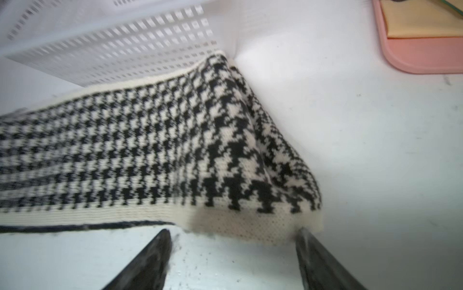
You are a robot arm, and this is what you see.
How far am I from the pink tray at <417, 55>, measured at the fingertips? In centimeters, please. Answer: 27.2
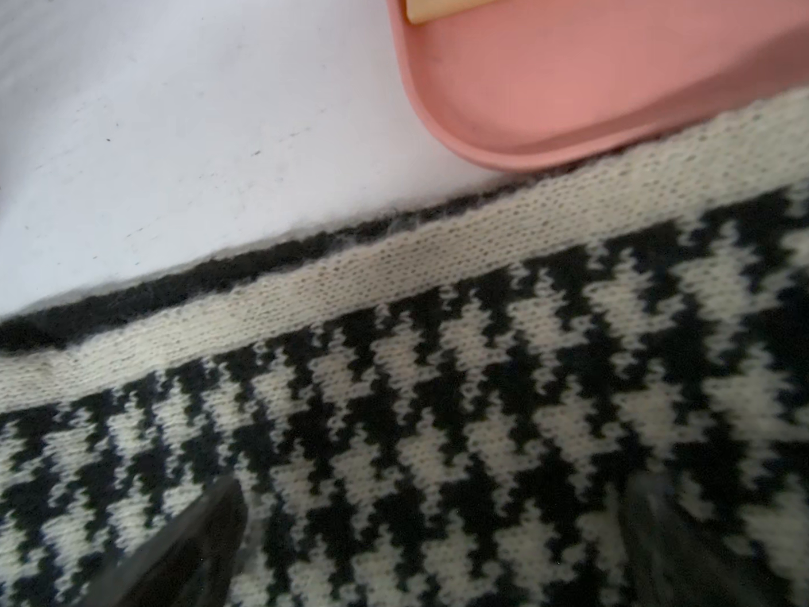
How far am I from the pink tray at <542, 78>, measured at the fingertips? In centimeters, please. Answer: 10.9
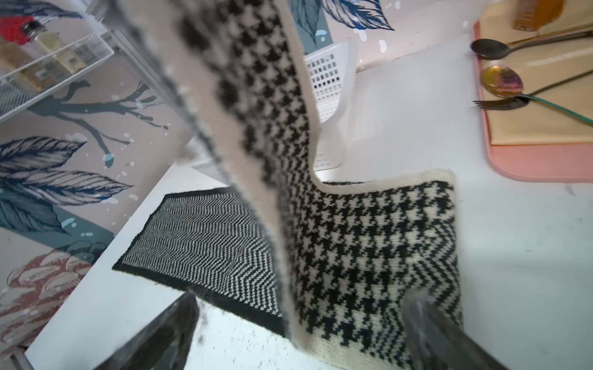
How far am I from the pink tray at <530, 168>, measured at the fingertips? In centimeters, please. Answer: 28.2
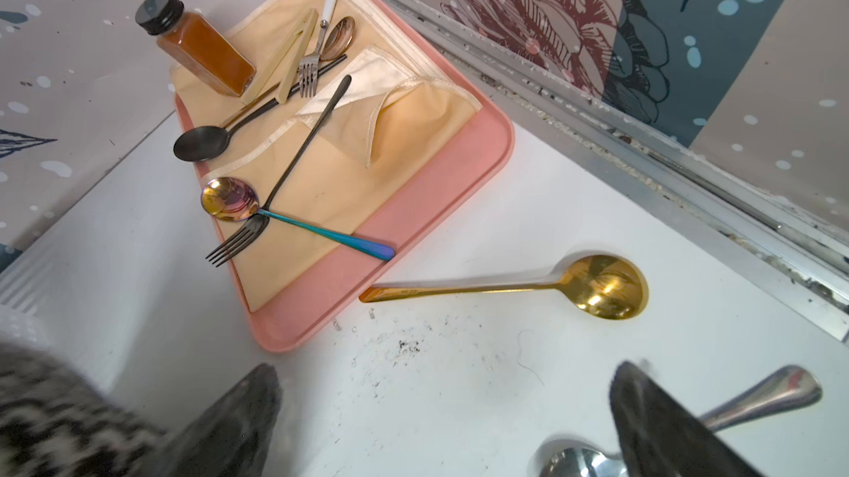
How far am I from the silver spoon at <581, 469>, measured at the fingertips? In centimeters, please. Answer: 16.3
